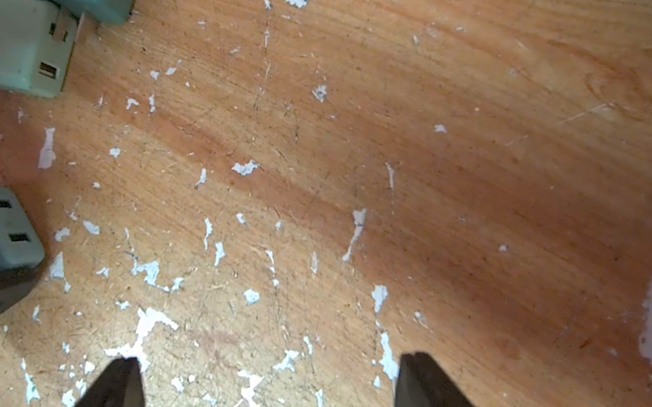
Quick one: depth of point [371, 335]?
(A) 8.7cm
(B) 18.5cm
B
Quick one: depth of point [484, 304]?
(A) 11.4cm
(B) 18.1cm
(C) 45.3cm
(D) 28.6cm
B
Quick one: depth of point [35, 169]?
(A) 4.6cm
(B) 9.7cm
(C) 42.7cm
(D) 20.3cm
D
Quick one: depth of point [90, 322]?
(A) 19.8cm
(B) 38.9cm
A
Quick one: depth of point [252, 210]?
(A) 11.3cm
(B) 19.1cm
B
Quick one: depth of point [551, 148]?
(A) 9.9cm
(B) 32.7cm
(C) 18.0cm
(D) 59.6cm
C
